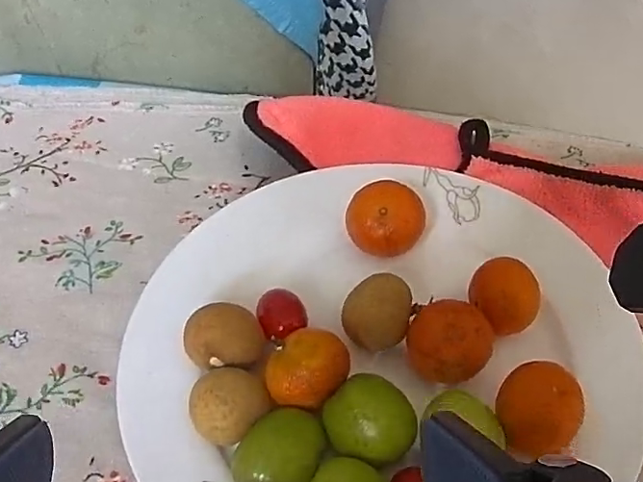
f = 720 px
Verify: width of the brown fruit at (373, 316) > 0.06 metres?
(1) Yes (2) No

2

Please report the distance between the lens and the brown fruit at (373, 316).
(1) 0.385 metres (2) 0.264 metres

2

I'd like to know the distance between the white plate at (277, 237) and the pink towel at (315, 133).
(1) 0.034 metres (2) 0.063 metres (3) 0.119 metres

2

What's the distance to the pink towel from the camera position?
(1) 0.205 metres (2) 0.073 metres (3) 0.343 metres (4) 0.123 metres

3

